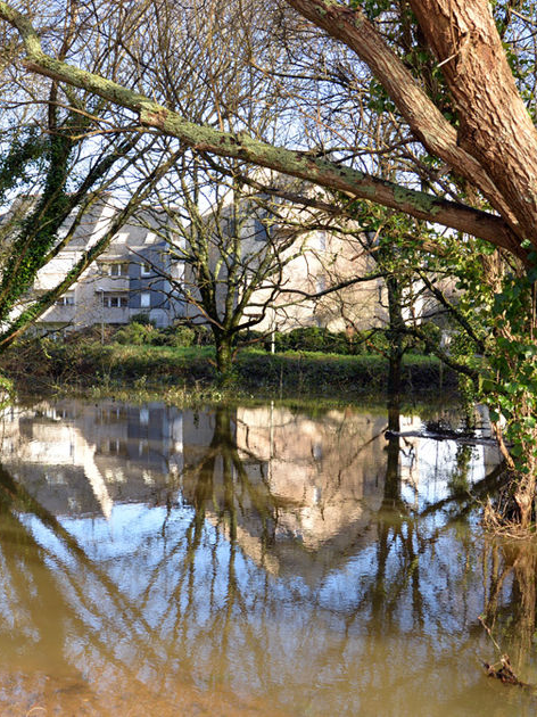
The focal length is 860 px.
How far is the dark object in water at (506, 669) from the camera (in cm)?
518.8
